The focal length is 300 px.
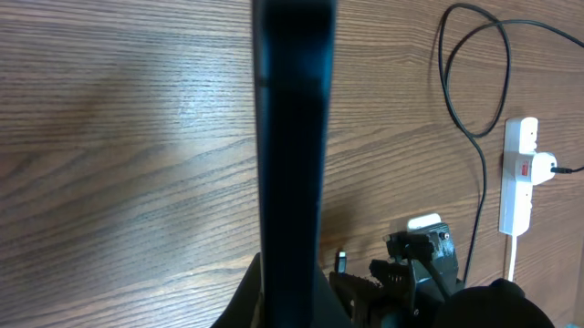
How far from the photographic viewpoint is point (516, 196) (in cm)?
50.1

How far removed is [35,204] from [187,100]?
0.137m

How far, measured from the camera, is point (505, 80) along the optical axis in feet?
1.592

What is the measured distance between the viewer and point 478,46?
0.441m

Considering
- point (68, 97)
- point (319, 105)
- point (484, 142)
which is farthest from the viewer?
point (484, 142)

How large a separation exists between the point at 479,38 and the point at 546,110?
25.4 cm

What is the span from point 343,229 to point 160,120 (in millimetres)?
236

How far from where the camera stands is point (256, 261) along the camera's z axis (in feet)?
0.277

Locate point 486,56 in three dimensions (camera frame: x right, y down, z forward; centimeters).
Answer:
(30.0, -16.7, 45.4)

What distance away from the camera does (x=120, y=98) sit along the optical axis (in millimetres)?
235

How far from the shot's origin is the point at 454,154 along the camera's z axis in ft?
1.461

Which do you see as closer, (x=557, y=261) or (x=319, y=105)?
(x=319, y=105)

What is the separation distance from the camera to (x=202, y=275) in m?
0.284

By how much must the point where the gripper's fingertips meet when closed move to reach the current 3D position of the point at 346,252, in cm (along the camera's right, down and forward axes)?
(6.7, 7.6, 27.2)

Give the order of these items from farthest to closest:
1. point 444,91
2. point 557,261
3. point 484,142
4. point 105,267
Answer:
point 557,261 > point 484,142 > point 444,91 > point 105,267

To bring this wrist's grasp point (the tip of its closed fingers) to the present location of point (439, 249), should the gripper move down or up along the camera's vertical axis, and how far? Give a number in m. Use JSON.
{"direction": "down", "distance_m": 0.038}

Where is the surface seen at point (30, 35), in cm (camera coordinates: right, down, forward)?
(-18.3, -9.0, 20.5)

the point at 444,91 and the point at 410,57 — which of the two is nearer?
the point at 410,57

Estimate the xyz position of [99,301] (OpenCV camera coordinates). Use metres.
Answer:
(-0.161, 0.114, 0.245)

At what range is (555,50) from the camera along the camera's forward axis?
55.0 centimetres

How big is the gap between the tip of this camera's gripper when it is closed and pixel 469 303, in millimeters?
138

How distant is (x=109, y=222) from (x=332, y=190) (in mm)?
222

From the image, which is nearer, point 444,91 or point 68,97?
point 68,97

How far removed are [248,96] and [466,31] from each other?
1.141 feet

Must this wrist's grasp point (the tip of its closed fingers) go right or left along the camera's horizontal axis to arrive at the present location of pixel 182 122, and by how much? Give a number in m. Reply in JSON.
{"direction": "left", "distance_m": 0.096}

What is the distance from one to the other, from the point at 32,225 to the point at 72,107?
0.303 feet

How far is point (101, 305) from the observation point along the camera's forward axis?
24.6 centimetres
